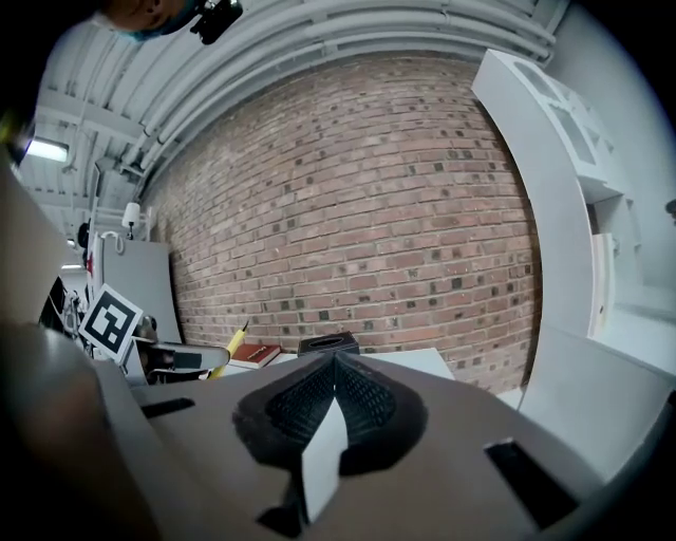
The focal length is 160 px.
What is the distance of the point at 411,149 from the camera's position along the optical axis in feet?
1.734

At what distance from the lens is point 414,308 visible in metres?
0.552

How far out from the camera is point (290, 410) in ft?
0.201

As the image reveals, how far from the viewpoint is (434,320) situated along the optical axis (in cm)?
53.5

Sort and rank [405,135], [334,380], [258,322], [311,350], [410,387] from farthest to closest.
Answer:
[258,322], [405,135], [311,350], [334,380], [410,387]

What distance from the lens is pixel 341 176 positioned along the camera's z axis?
597mm

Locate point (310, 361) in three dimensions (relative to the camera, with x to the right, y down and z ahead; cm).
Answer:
(-1.9, 5.8, 9.4)

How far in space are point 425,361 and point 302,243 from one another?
0.625m

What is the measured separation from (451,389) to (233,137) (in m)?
1.341

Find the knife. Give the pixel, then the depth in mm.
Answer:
[238,338], 208 mm

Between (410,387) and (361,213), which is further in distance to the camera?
(361,213)

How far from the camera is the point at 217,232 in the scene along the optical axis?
0.759 meters

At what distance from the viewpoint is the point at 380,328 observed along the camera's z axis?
582 mm

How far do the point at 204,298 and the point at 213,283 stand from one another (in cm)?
14.9

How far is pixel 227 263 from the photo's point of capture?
0.742 metres

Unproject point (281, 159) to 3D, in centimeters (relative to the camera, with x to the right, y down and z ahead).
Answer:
(-27.8, -54.3, 65.5)

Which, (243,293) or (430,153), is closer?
(430,153)

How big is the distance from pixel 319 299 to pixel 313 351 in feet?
0.703
